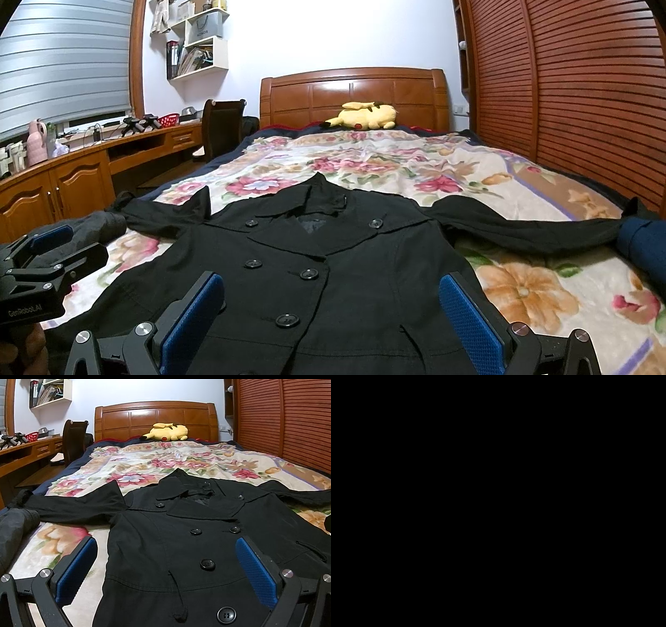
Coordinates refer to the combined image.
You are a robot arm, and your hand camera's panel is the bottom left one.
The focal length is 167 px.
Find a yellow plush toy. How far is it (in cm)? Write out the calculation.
Position in the image: (167, 432)
Edge pixels: (149, 431), (188, 432)
Size in pixels = √((188 - 149)² + (432 - 431)²) = 39 px
Real size ≈ 39.0 cm
Depth = focal length · real size / size in pixels = 167 · 39.0 / 39 = 167.0 cm
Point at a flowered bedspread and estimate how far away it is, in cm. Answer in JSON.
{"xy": [143, 465], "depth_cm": 92.9}
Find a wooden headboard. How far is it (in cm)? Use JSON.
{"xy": [157, 416], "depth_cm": 175.1}
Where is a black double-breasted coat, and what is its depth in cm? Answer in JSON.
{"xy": [170, 540], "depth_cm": 29.8}
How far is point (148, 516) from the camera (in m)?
0.365
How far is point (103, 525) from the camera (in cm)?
35.8
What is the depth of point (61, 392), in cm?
141.2
